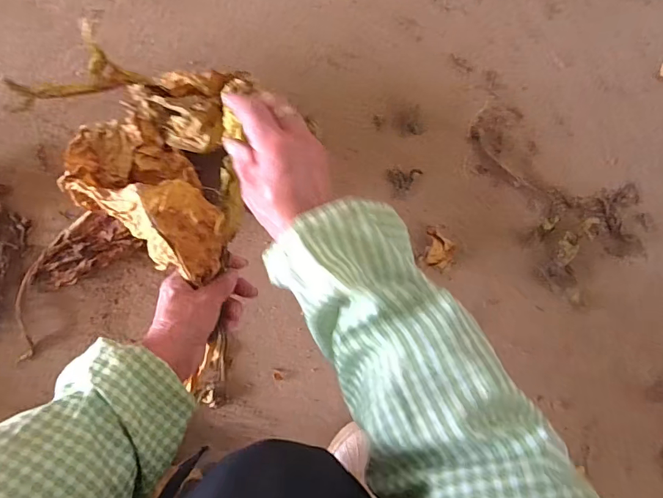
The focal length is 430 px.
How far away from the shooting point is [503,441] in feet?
0.810

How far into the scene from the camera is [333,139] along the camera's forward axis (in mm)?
496

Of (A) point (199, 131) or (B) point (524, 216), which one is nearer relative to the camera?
(A) point (199, 131)

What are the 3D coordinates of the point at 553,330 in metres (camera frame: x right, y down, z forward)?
(0.280, 0.102, 0.554)

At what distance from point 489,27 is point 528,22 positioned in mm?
48

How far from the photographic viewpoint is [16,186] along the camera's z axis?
459 mm

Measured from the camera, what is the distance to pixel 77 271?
1.542 ft

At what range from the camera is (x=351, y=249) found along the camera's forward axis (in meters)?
0.294

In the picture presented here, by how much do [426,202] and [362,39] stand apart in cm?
19.7

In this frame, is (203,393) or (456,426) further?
(203,393)

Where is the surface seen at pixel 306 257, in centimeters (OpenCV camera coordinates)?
(-1.6, 0.5, 27.7)

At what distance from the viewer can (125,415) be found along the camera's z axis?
0.300m

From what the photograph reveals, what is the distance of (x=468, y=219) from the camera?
52.7 cm

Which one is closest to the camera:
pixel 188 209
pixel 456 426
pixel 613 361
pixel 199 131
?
pixel 456 426

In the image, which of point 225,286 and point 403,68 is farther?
point 403,68

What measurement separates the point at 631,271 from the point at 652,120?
0.187 meters

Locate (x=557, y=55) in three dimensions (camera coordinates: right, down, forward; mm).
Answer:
(266, -227, 516)

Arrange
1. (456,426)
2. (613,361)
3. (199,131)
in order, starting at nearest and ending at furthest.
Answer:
1. (456,426)
2. (199,131)
3. (613,361)

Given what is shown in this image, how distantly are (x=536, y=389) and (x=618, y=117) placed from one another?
347 millimetres

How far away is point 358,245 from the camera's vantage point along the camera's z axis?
0.295 m

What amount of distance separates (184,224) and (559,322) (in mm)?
467

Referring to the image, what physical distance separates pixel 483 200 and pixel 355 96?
0.641 feet

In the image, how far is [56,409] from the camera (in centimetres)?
28.9
